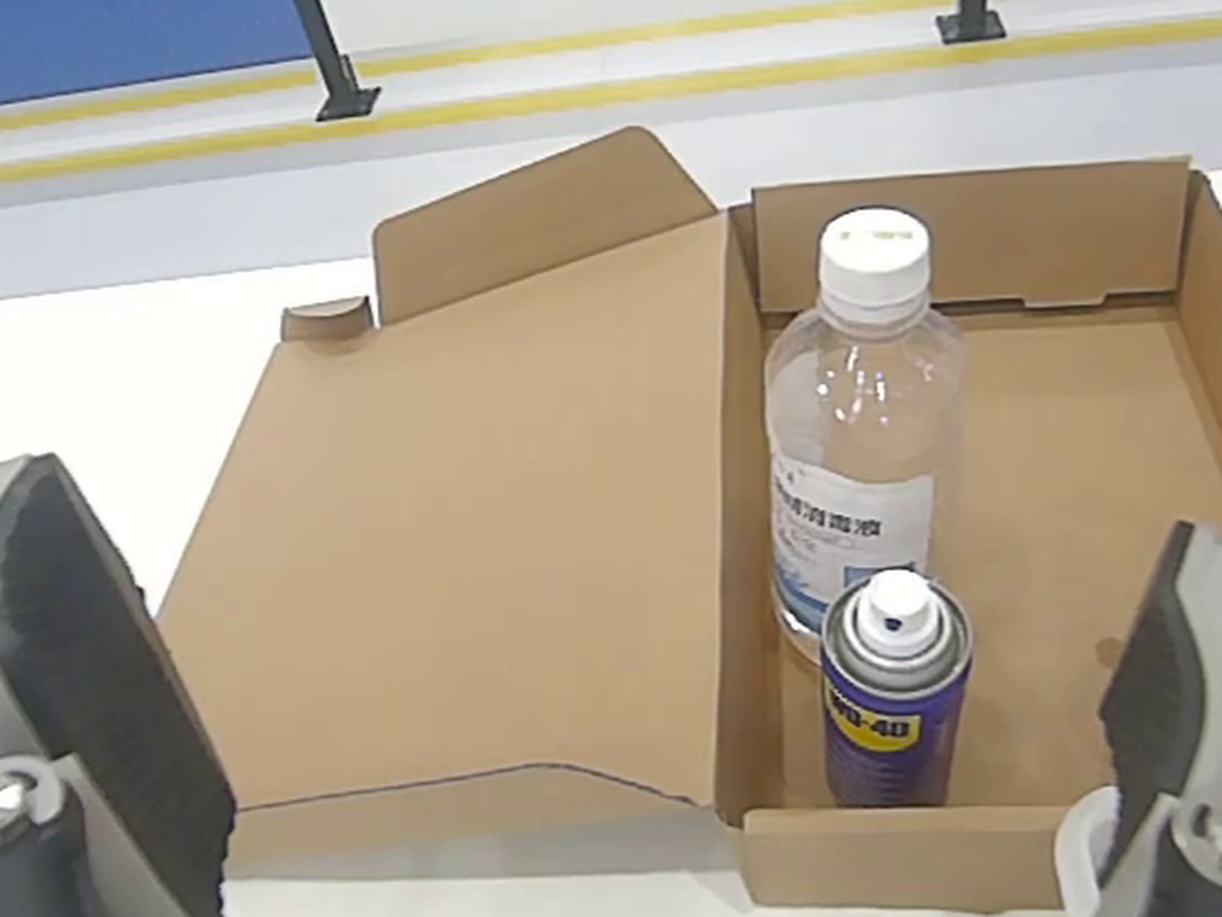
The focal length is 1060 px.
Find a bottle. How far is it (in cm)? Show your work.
Location: (862, 454)
Edges: (767, 435), (962, 435)
Apparent size = 962 - 767 = 195 px
True size ~ 5.8 cm
Distance = focal length * true size / apparent size = 1060 * 5.8 / 195 = 31.5 cm
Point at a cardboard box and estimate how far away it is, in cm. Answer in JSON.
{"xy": [1108, 407], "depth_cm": 47.4}
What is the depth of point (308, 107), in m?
2.531
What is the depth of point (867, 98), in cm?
217.7
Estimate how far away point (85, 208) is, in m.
2.382
